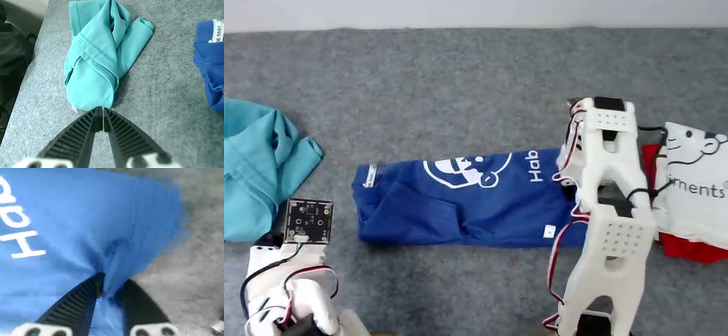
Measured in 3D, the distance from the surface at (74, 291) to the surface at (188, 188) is 8.9 centimetres.
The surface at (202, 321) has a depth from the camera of 15.1 centimetres.
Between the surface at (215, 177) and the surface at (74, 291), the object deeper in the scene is the surface at (74, 291).
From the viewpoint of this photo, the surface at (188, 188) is 7.7 centimetres away.
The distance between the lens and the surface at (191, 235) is 9.3 centimetres.
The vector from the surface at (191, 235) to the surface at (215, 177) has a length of 3.2 centimetres.
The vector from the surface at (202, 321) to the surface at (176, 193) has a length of 13.0 centimetres.
